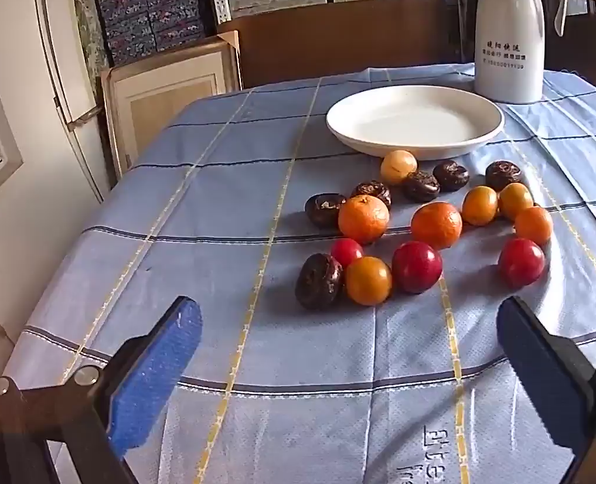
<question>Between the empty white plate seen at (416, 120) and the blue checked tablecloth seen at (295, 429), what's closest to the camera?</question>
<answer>The blue checked tablecloth, it seems.</answer>
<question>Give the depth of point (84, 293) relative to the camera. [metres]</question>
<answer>Around 0.339 metres.</answer>
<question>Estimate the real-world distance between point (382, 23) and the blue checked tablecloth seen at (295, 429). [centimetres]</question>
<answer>Best guess: 137.2 centimetres.</answer>
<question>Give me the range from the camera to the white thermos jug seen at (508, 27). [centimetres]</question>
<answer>That's 45.9 centimetres.</answer>
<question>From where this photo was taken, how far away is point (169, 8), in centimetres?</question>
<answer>It's roughly 124.8 centimetres from the lens.</answer>
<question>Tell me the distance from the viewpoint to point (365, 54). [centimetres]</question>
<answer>Roughly 123.6 centimetres.</answer>
